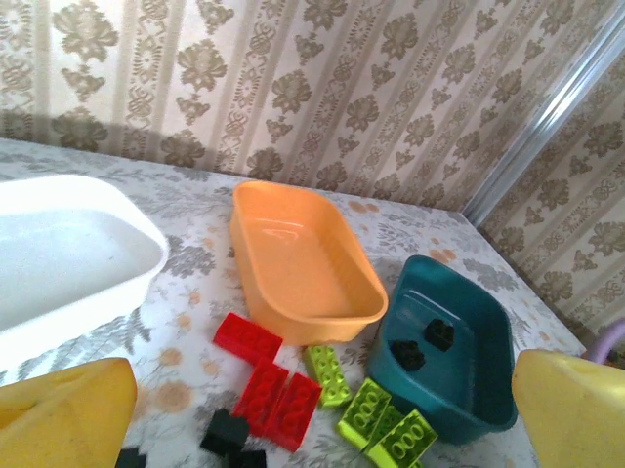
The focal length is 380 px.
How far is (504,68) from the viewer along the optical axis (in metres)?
0.712

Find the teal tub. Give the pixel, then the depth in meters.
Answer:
(479, 322), 0.561 meters

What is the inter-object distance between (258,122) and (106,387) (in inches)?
22.81

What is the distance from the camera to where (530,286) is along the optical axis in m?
0.826

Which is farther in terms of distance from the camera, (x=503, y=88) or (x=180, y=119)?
(x=503, y=88)

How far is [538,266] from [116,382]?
90.9cm

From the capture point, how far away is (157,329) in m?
0.374

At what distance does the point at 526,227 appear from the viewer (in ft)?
2.801

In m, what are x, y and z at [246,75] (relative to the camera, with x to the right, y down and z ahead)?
(-0.103, -0.236, 0.562)

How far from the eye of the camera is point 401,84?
0.662 meters

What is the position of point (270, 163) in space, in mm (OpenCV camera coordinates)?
(-80, -127, 678)

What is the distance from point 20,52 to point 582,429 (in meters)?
0.614

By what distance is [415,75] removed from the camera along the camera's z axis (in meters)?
0.659

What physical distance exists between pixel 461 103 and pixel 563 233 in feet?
1.136

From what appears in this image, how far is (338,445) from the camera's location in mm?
356

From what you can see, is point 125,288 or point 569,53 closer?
point 125,288

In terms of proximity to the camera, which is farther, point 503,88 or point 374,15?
point 503,88

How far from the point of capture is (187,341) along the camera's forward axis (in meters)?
0.376
